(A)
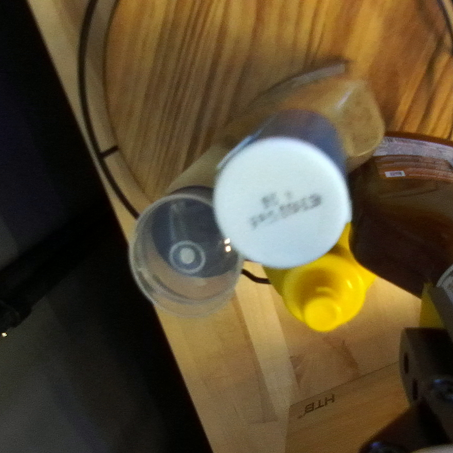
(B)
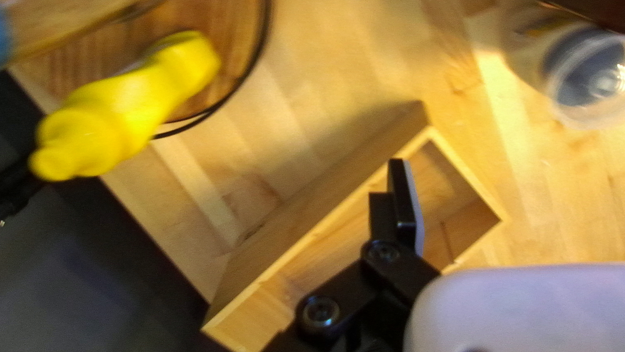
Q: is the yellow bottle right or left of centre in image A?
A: right
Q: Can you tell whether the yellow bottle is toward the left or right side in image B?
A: left
